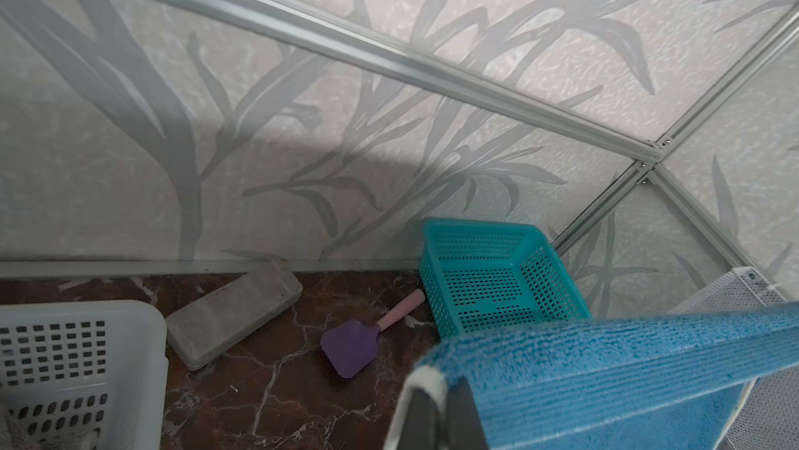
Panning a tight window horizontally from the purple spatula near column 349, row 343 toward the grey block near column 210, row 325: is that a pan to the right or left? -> left
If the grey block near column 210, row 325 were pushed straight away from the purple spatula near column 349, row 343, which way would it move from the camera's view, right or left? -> left
